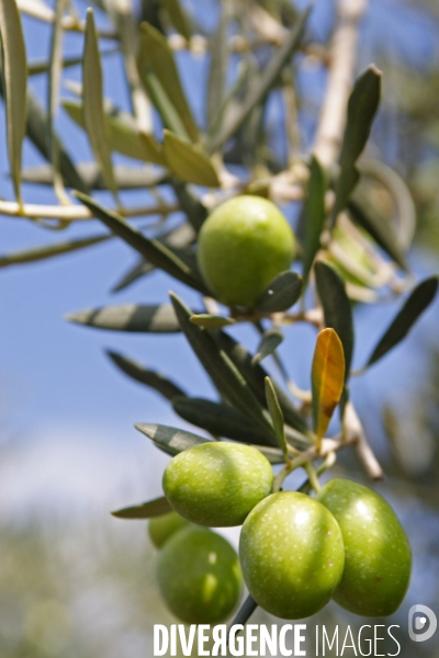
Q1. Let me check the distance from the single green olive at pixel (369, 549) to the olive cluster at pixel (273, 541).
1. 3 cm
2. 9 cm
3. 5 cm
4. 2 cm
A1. 4

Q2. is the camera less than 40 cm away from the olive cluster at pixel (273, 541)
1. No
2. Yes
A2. 2

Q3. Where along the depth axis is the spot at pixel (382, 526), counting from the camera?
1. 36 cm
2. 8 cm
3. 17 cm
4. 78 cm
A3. 3

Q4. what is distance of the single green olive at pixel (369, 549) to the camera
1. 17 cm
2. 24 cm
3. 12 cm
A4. 1

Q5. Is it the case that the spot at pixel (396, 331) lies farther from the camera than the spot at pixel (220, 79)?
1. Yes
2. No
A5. 2

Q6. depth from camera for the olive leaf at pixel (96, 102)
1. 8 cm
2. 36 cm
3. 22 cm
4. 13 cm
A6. 3

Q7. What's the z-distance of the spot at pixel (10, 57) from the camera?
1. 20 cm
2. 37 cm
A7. 1

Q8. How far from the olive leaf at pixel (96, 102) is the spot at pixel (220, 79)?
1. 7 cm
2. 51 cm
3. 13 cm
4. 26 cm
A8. 1

